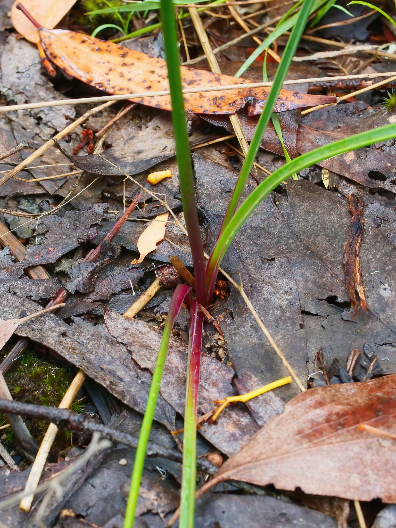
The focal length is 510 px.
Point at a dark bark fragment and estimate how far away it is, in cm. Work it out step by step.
Pixel: (355, 255)
Edges: (354, 194), (354, 318)
Size in the image = 318 - 194 = 124 px
Real size ≈ 3.4 cm
Depth = focal length * real size / size in the image = 510 * 3.4 / 124 = 14.0 cm
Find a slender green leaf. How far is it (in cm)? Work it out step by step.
Pixel: (276, 117)
Edges: (266, 48), (293, 178)
Size in the image = sqrt((293 - 266)^2 + (178 - 48)^2) = 133 px
Real size ≈ 4.1 cm
Depth = focal length * real size / size in the image = 510 * 4.1 / 133 = 15.7 cm
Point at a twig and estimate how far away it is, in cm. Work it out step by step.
Pixel: (217, 71)
Edges: (191, 7), (246, 152)
Size in the image = sqrt((246 - 191)^2 + (152 - 7)^2) = 155 px
Real size ≈ 5.4 cm
Depth = focal length * real size / size in the image = 510 * 5.4 / 155 = 17.8 cm
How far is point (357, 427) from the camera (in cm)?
11.2
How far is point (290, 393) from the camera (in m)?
0.12
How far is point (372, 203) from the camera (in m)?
0.15
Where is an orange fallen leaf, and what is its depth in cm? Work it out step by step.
Pixel: (152, 75)
Edges: (41, 46), (334, 101)
Size in the image = sqrt((334 - 41)^2 + (101 - 46)^2) = 298 px
Real size ≈ 10.0 cm
Depth = focal length * real size / size in the image = 510 * 10.0 / 298 = 17.1 cm
